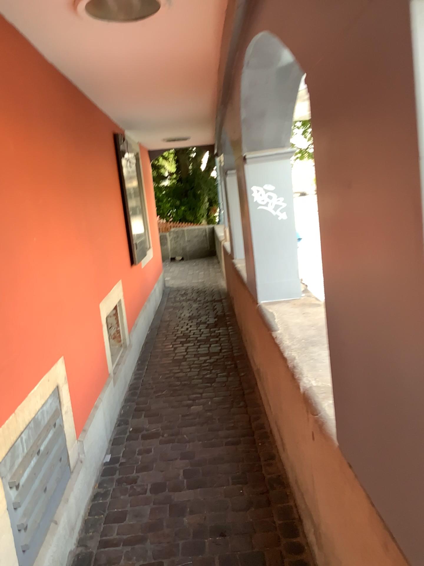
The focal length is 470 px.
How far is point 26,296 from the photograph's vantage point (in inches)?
72.1

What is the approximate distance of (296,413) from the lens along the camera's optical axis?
6.10ft

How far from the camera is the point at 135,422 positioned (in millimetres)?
3078

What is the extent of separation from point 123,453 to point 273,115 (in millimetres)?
2086

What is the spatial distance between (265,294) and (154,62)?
4.99 ft

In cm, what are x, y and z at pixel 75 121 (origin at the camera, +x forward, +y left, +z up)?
(294, 86, 100)

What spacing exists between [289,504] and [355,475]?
1182mm

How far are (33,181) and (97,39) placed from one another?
781 mm

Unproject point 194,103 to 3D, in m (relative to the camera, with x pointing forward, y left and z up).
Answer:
(3.86, 0.15, 1.46)

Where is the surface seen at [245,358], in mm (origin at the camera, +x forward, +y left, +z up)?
(3875, -266, -633)

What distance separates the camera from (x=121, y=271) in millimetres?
4090

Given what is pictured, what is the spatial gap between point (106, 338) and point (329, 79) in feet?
8.57

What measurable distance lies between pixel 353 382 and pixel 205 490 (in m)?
1.53

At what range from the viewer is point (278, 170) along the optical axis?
285cm

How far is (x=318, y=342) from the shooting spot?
210 centimetres

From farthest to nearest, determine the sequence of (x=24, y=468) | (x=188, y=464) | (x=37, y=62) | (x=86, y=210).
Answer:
1. (x=86, y=210)
2. (x=188, y=464)
3. (x=37, y=62)
4. (x=24, y=468)

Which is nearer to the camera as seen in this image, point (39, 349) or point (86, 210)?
point (39, 349)

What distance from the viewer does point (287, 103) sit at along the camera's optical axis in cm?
250

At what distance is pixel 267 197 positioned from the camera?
2877 millimetres

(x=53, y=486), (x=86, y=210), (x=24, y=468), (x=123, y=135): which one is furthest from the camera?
(x=123, y=135)

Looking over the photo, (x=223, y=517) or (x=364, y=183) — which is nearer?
(x=364, y=183)

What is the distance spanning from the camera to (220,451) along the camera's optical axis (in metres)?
2.66

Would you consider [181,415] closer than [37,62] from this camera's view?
No
